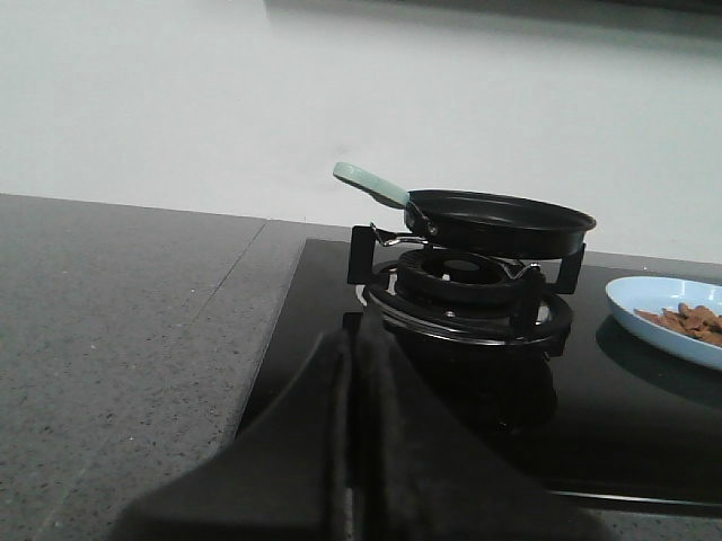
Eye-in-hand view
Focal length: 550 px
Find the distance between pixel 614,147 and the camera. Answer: 0.73 m
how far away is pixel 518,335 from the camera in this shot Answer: 0.41 m
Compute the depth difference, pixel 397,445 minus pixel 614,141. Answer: -0.65 m
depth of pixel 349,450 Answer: 0.09 m
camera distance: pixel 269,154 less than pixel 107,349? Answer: no
